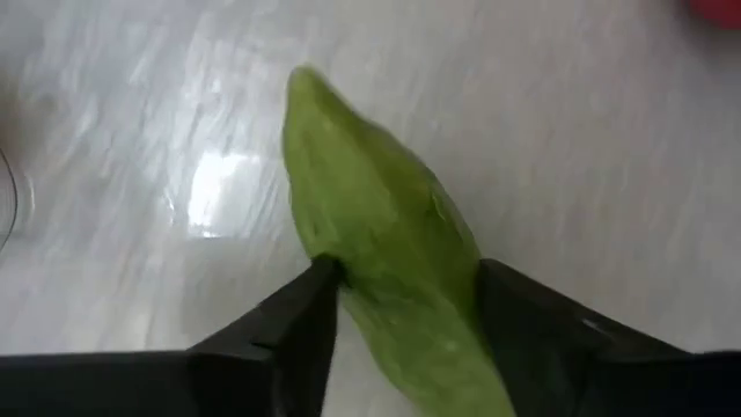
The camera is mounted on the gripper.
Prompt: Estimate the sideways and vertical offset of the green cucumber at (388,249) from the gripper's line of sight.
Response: left: 0.006 metres, up: 0.011 metres

